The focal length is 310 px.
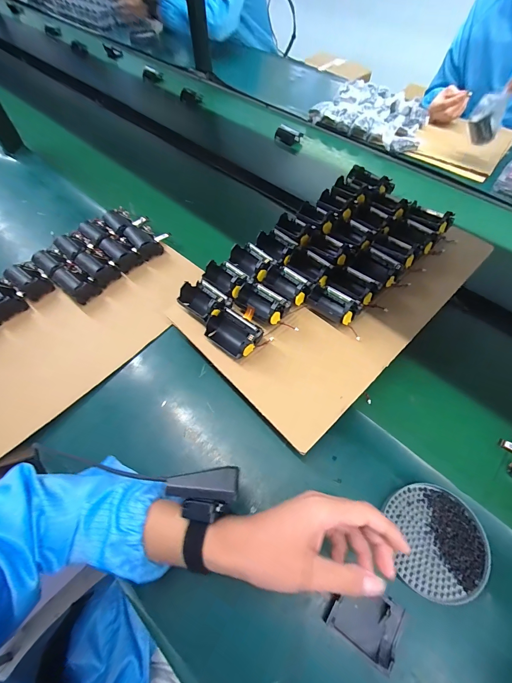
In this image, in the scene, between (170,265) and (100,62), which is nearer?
(170,265)

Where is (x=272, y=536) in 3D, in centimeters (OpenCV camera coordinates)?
(1.5, 17.0, 26.9)

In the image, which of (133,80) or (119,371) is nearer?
(119,371)

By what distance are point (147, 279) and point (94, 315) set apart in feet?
0.403

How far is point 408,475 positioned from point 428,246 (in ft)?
1.213

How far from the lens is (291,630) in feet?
1.108

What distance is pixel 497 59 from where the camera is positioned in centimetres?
87.4

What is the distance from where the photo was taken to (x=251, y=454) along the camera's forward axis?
0.418 meters

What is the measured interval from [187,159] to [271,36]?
2.949 feet

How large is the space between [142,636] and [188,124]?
143.6cm

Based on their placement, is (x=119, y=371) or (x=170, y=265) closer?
(x=119, y=371)

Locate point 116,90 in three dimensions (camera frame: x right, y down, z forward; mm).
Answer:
(-519, -928, 1135)

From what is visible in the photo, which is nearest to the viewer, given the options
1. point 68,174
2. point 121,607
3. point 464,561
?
point 464,561

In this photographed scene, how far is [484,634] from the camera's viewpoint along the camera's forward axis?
1.063 feet

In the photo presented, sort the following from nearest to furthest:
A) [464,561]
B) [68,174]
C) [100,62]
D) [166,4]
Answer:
1. [464,561]
2. [68,174]
3. [166,4]
4. [100,62]

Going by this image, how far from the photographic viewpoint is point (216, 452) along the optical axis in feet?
1.393

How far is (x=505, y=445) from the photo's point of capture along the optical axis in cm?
42.4

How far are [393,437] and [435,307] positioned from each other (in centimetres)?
21.7

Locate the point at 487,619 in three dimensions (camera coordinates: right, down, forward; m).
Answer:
(0.249, 0.300, 0.331)

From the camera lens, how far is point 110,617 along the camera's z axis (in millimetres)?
429

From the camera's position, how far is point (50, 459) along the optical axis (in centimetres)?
43.1

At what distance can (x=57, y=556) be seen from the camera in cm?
28.6

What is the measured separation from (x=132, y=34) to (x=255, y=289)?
1.369 meters
